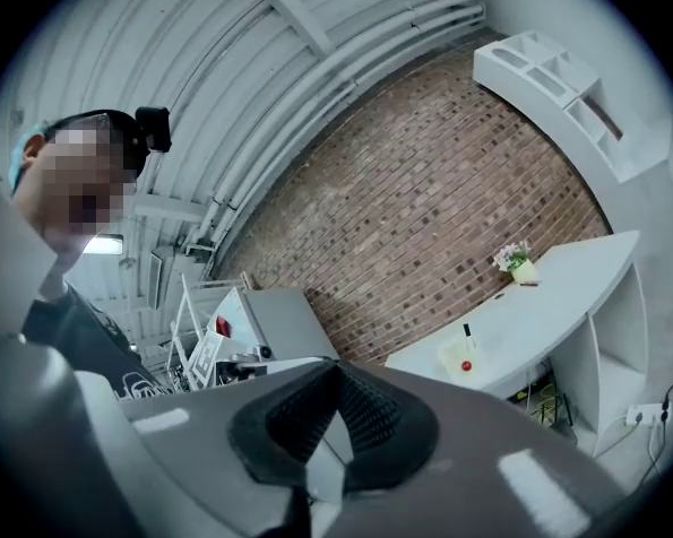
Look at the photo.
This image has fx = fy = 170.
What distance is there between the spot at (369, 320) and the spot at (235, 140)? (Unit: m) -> 1.93
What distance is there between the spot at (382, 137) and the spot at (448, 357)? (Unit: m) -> 1.36
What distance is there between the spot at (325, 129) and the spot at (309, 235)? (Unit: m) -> 0.98
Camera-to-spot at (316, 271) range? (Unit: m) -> 1.29
